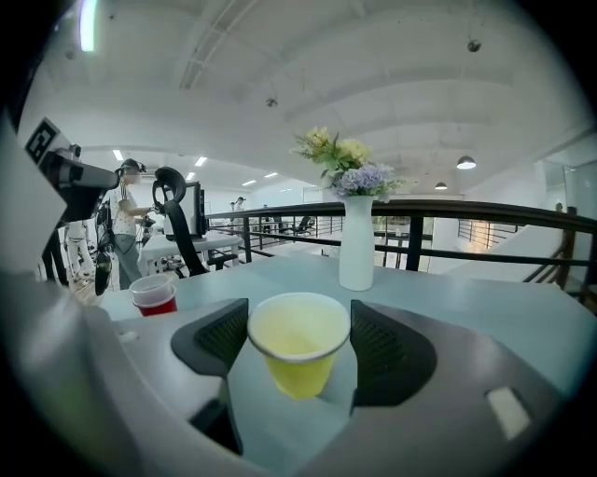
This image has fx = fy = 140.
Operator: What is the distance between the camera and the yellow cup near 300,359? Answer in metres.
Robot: 0.06
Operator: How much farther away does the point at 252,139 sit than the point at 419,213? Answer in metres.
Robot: 2.42
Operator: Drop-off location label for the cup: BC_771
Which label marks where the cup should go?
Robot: The label is BC_771.
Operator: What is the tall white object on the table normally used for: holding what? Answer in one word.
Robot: Flowers
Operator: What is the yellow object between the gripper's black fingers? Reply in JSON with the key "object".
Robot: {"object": "cup"}
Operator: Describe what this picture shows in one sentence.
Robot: A gripper's two black fingers are on either side of a yellow cup at a pale table, with a red cup and a white vase of flowers nearby and a bright open office behind.
